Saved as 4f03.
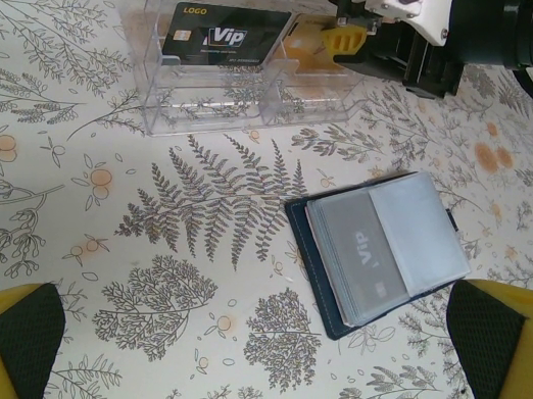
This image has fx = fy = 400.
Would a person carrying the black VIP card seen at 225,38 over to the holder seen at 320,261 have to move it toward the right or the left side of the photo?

right

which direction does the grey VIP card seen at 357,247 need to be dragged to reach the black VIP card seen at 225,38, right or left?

left

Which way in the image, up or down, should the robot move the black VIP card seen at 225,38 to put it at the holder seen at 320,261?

down

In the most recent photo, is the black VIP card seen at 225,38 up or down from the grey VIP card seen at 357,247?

up

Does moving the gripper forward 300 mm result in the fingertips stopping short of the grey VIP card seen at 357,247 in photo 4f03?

no

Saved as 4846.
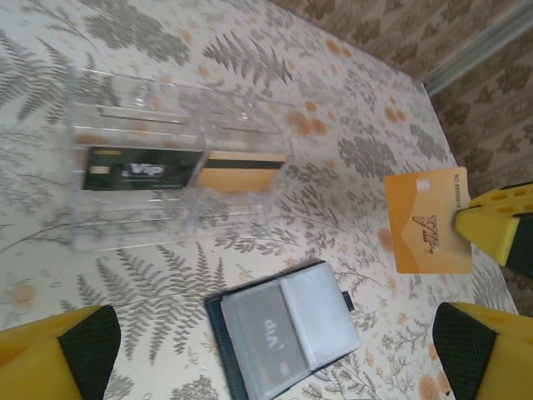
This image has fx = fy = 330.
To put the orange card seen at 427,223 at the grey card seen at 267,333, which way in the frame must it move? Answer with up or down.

down

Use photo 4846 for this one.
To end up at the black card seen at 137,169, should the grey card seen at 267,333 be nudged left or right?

left

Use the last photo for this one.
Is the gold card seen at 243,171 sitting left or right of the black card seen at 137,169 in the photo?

right

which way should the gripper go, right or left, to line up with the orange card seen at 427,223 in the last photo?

right

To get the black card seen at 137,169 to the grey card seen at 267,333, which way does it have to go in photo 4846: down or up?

down

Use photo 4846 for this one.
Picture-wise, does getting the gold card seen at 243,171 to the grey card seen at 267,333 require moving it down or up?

down

